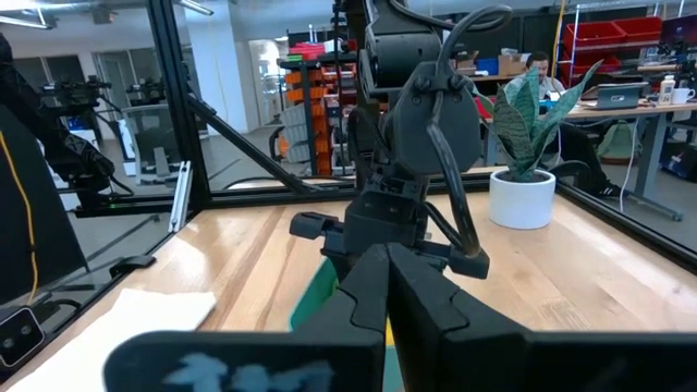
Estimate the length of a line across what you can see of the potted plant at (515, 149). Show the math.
True size: about 22.5 cm
Endpoints: (493, 221), (538, 79)
Apparent size = sqrt((538 - 493)^2 + (221 - 79)^2) = 149 px
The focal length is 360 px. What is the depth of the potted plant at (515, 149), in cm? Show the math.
Distance from the camera = focal length * true size / apparent size = 360 * 22.5 / 149 = 54.4 cm
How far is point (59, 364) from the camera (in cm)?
33.3
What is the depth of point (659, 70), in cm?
294.4
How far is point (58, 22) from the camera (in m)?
4.240
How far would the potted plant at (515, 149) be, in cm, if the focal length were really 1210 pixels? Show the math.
Distance from the camera = focal length * true size / apparent size = 1210 * 22.5 / 149 = 182.7 cm
